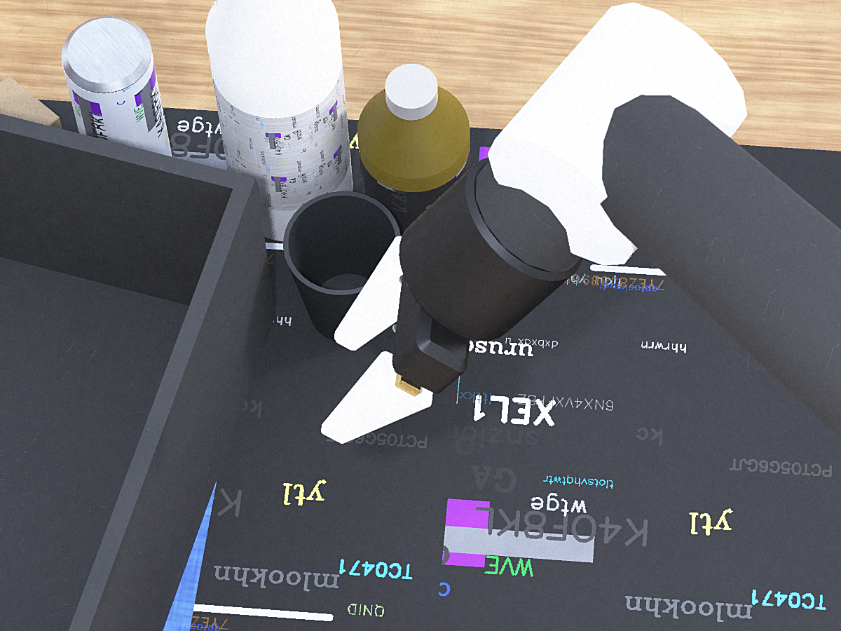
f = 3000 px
**Question:** Depth check: is the can at [115, 84] in front of the surface at [632, 87] from the camera's point of view?
**Answer:** No.

**Question:** what is distance of the bottle at [412, 143] to the camera
**Answer:** 1.73 m.

**Question:** Which is closer to where the photo was taken from, the cup at [336, 252] or the surface at [509, 245]?
**Answer:** The surface at [509, 245].

**Question:** How far away does the surface at [591, 19] sit from the point where this was shot?
**Answer:** 2.73 m.

**Question:** The surface at [778, 4] is how far from the camera?
**Answer:** 2.73 m.

**Question:** Give me the range from the camera to the surface at [156, 294].
**Answer:** 1.84 m.

**Question:** How far do you reckon the bottle at [412, 143] is from the can at [115, 84]?
**Answer:** 0.18 m.

**Question:** Please tell me whether the surface at [35, 69] or the surface at [141, 92] is farther from the camera.
**Answer:** The surface at [35, 69].

